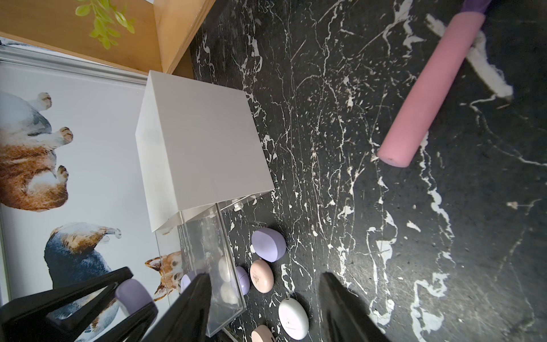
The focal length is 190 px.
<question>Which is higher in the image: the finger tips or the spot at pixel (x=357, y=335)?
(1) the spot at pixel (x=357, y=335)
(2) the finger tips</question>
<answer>(2)</answer>
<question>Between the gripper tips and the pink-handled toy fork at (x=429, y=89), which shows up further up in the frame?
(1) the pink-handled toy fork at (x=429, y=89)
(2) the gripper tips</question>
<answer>(1)</answer>
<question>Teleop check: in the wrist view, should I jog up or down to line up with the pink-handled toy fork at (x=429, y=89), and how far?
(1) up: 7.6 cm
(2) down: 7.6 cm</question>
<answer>(1)</answer>
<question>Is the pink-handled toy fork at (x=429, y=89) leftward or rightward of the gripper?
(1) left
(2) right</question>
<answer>(2)</answer>
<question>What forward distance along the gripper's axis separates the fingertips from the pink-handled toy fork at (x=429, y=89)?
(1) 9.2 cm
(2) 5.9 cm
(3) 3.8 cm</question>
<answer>(1)</answer>
